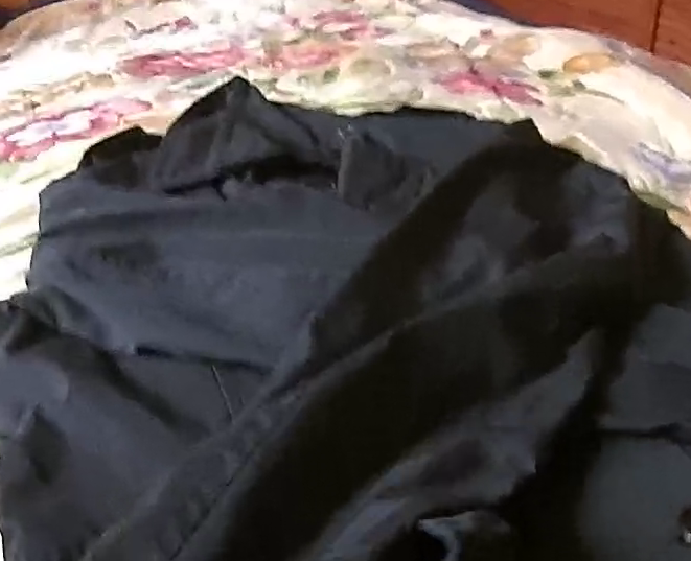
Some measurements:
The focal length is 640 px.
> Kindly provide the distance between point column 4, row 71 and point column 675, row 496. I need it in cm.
117.3 centimetres
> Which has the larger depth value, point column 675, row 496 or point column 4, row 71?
point column 4, row 71
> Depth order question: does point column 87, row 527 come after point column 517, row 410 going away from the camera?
no
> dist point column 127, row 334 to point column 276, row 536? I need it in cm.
16.0 centimetres
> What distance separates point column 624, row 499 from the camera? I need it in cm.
21.8 centimetres
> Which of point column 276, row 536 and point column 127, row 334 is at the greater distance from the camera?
point column 127, row 334
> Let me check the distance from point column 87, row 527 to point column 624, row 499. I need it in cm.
19.9 centimetres
